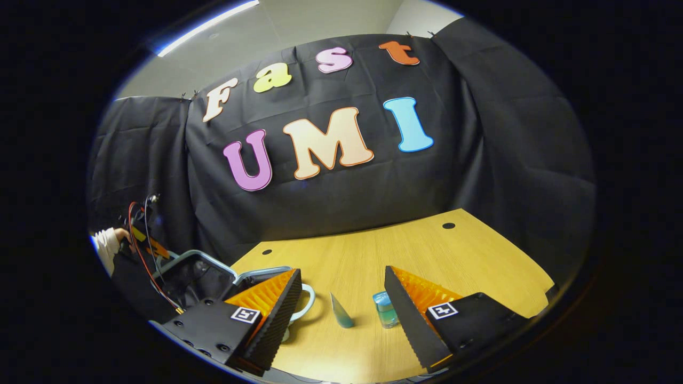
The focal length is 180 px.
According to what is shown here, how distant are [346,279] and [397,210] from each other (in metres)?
0.446

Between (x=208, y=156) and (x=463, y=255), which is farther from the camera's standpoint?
(x=208, y=156)

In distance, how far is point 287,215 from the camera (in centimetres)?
86.1

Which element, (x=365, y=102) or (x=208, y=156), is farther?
(x=208, y=156)

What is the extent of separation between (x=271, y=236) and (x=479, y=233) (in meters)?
1.018

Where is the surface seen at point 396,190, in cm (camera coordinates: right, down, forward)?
(25.3, -3.9, 76.2)

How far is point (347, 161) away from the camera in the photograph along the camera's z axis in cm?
76.5

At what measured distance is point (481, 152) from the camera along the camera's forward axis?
649 mm

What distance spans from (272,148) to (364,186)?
1.658 feet

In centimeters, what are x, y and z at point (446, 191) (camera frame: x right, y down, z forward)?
(51.8, -3.6, 73.1)

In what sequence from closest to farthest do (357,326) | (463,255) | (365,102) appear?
(357,326), (463,255), (365,102)

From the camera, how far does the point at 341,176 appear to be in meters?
0.782

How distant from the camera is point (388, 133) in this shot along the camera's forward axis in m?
0.723

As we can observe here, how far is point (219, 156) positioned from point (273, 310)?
1.089 m

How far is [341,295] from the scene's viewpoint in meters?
0.422

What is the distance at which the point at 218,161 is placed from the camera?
835 millimetres

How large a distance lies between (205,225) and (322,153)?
1034 millimetres

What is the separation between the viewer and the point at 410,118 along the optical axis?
27.17 inches

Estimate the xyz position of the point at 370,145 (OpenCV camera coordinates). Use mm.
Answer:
(134, -270, 743)

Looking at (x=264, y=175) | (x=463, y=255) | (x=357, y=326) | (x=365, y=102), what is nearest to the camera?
(x=357, y=326)

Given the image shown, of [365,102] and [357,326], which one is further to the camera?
[365,102]

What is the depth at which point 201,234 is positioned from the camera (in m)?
0.949

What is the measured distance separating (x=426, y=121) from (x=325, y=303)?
0.918 meters
